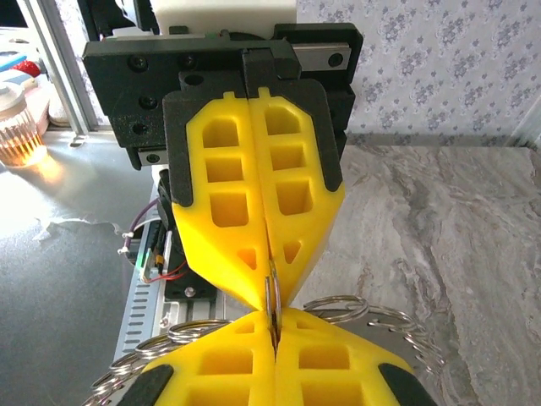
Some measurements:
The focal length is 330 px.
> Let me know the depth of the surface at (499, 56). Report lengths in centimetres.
Around 66.4 cm
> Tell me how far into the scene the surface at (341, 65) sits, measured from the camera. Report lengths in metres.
Around 0.137 m
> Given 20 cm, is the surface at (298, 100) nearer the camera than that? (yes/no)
Yes
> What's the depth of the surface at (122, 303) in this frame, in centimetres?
Around 44.0 cm
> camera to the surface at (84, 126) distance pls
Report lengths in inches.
Around 26.5 in
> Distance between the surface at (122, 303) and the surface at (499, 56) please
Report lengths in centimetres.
Around 82.3 cm
